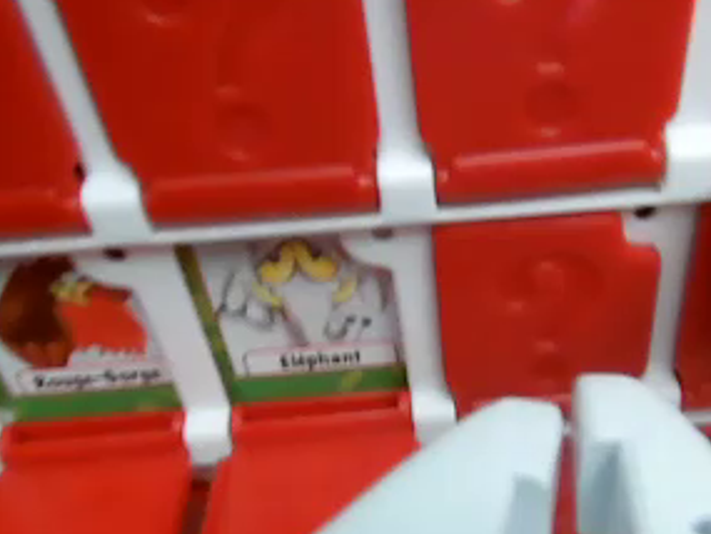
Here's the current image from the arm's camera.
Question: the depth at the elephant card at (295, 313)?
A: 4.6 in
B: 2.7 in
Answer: A

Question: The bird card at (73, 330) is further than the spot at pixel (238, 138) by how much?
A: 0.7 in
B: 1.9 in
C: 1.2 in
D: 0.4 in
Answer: C

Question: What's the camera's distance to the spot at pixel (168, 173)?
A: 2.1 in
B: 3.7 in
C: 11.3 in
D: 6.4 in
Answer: B

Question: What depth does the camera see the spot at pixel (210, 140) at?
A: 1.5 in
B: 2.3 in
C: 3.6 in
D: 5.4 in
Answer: C

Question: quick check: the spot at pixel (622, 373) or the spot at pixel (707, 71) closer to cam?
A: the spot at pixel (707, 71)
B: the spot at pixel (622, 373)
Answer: A

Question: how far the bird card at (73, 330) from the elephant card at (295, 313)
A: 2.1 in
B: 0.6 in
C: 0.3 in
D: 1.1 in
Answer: D

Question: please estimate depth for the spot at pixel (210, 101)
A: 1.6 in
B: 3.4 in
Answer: B

